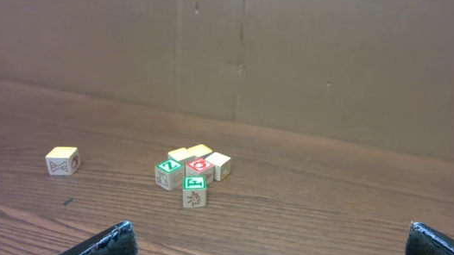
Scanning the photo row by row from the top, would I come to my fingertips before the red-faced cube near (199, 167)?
no
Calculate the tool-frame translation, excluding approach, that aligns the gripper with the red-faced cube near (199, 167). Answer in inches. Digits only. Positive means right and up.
(-4.1, -5.6)
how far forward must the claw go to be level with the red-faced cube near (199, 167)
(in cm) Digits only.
27.9
